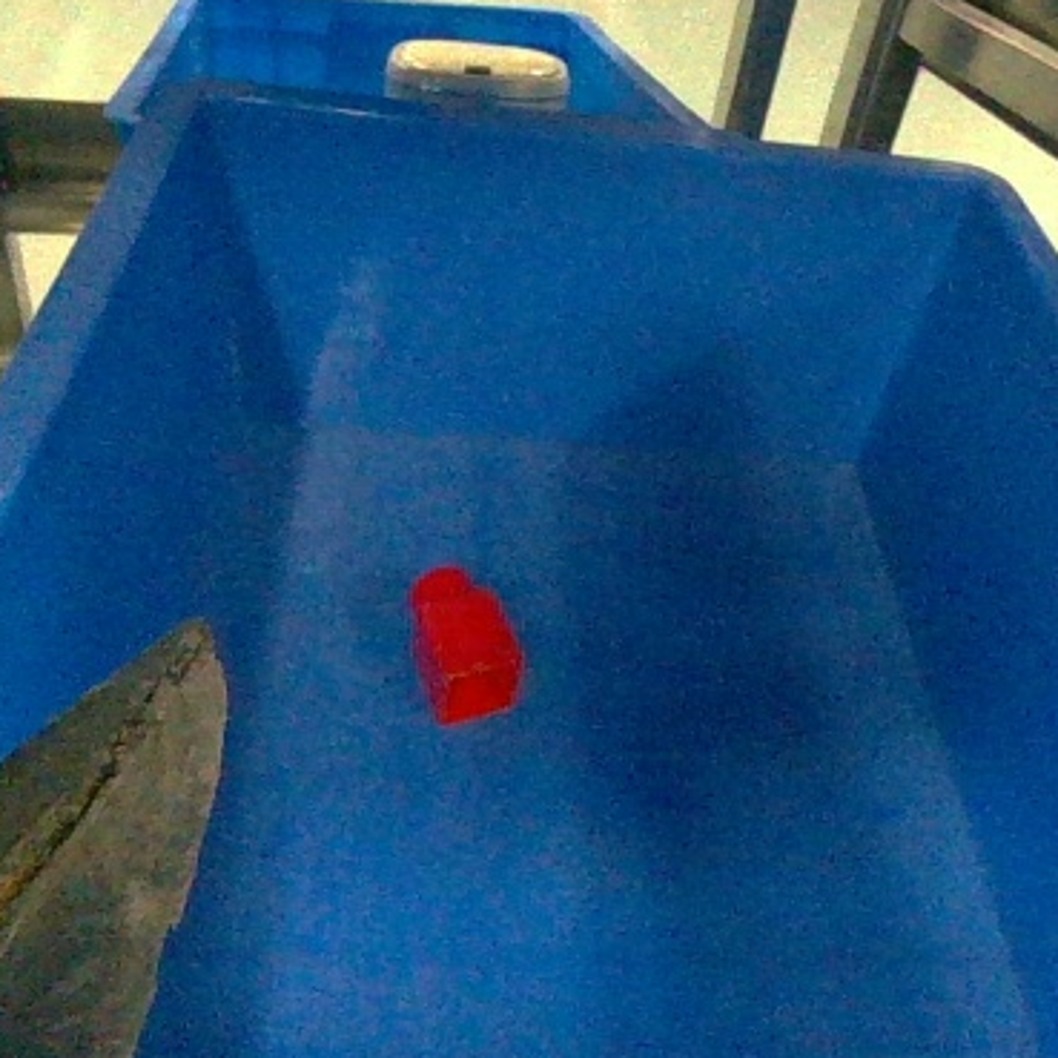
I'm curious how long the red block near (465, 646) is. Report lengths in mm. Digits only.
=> 65
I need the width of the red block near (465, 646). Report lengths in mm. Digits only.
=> 41
